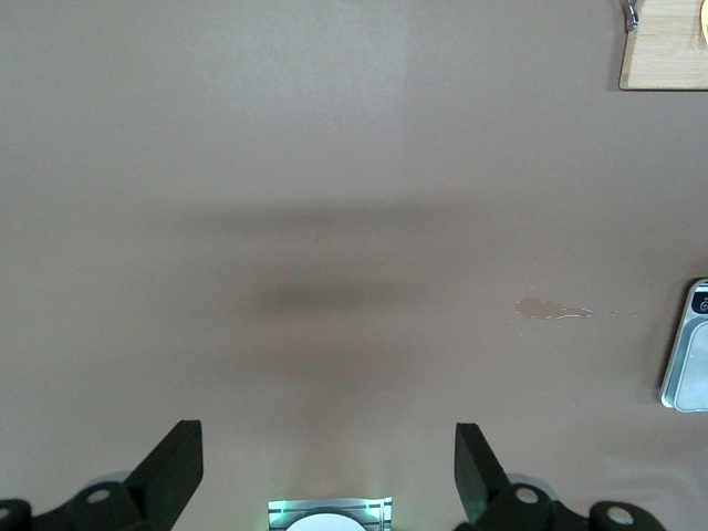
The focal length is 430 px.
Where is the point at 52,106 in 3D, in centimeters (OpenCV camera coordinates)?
(-33.3, -17.8, 46.3)

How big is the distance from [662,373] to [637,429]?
0.103 m

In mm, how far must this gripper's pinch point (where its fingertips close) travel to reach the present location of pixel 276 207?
388

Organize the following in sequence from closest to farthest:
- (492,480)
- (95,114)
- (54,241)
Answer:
(492,480) < (95,114) < (54,241)

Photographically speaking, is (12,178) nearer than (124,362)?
Yes

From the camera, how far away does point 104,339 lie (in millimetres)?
557

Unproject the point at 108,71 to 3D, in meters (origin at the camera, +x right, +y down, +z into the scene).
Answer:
(-0.267, -0.213, 0.456)

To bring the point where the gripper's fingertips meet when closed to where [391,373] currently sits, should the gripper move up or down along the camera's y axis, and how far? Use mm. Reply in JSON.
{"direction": "down", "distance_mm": 83}

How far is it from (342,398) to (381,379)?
0.204 ft

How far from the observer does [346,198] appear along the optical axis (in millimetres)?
518

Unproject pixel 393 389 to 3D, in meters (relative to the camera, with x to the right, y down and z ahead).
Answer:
(0.051, 0.171, 0.612)

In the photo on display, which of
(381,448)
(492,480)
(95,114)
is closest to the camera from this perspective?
(492,480)

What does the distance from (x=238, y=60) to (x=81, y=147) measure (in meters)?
0.204

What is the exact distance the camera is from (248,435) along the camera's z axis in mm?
622

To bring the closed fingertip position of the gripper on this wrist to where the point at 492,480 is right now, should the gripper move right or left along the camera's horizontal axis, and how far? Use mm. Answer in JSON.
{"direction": "right", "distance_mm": 47}

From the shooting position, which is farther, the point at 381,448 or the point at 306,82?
the point at 381,448

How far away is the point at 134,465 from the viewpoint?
627 mm

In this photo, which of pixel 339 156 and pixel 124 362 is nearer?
pixel 339 156

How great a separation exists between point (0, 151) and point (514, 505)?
23.79 inches

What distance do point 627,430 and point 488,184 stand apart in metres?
0.466

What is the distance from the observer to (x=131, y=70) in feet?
1.499

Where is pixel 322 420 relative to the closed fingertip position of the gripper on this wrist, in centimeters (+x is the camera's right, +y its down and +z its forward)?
(-4.1, 15.7, 45.8)

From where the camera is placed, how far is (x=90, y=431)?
23.75 inches

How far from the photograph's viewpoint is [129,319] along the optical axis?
21.67 inches

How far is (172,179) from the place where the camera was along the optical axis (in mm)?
497

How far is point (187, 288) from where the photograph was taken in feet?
1.778

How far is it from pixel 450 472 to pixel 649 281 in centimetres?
40.5
